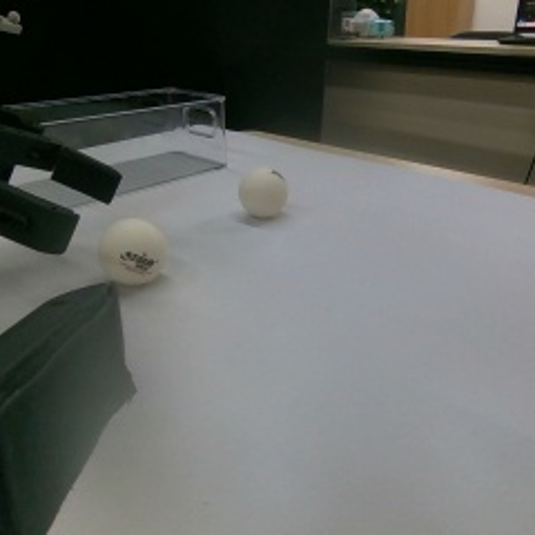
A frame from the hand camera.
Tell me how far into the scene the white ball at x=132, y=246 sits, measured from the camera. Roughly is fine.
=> roughly 11 inches
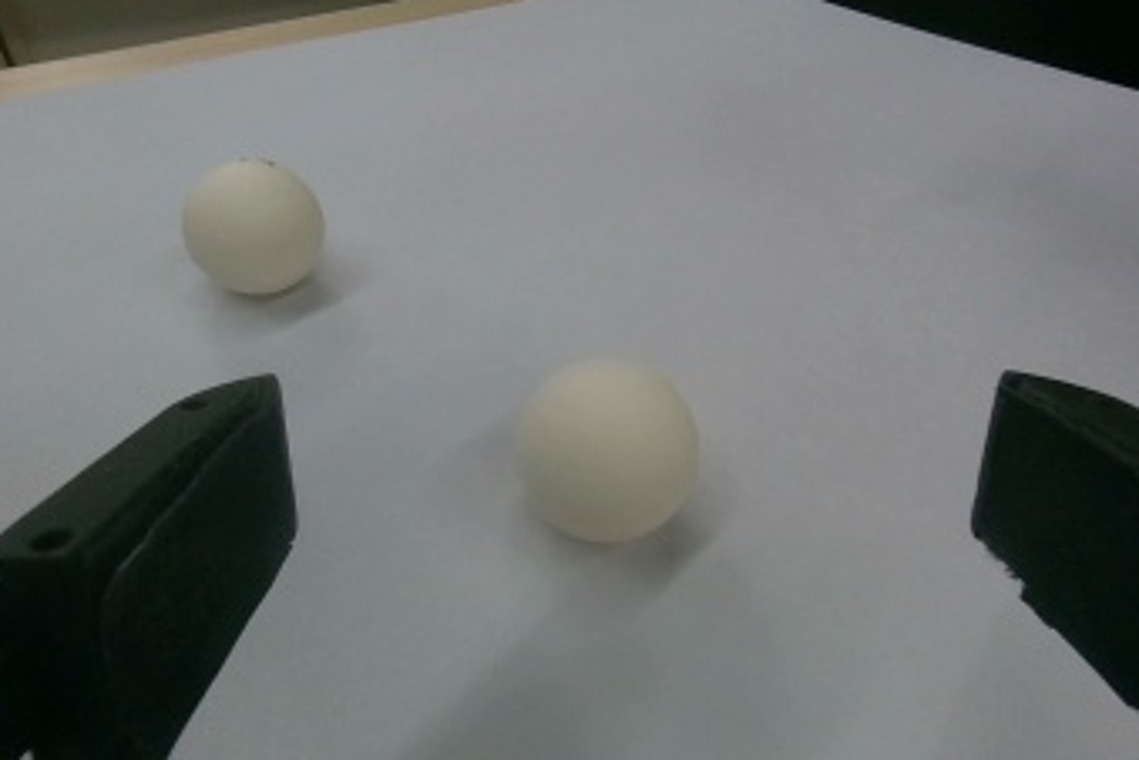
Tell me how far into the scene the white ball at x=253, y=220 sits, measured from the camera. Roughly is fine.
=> roughly 8 inches
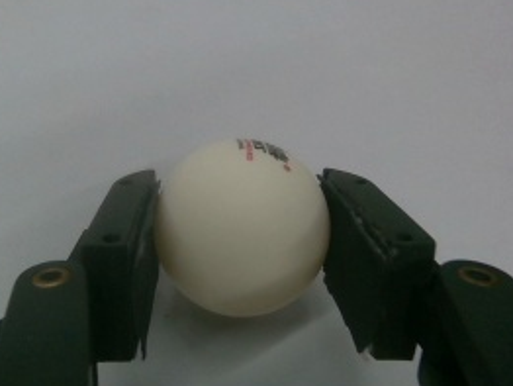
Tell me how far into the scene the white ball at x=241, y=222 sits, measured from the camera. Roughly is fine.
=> roughly 3 inches
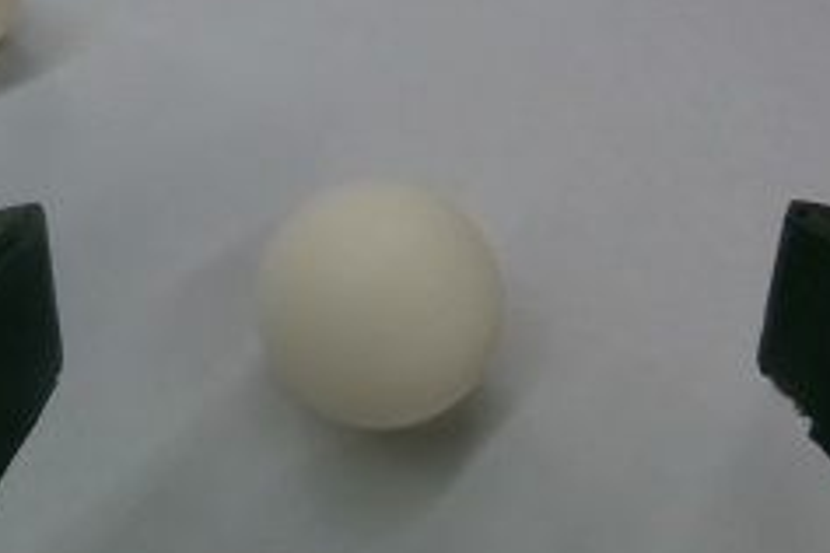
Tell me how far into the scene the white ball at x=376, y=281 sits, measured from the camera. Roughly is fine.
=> roughly 4 inches
